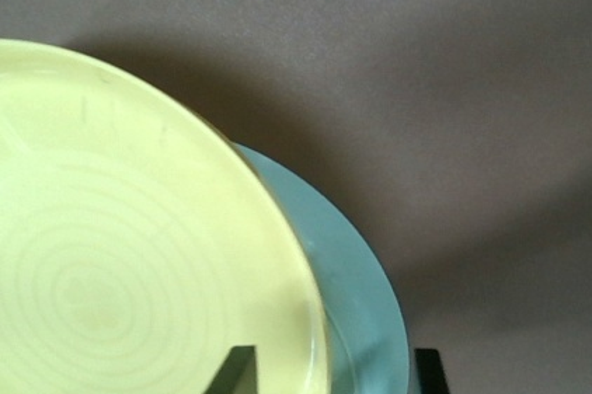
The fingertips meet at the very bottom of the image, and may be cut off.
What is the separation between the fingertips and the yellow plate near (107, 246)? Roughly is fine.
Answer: About 4 inches
